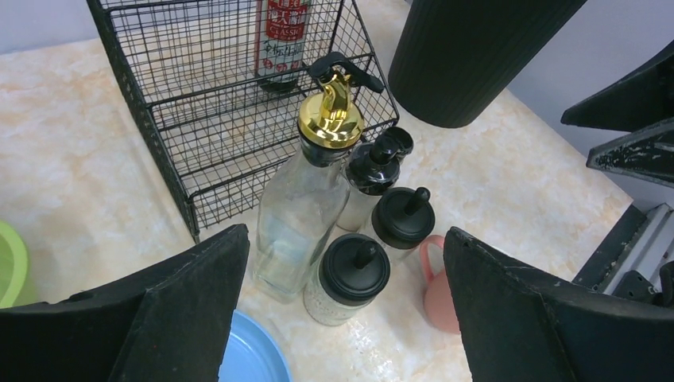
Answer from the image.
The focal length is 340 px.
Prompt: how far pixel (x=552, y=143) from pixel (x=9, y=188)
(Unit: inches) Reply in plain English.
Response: That's roughly 32.5 inches.

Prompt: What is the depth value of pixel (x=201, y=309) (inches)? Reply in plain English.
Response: Its depth is about 4.0 inches.

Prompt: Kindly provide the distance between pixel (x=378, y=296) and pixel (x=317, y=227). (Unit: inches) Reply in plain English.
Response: Just about 8.1 inches.

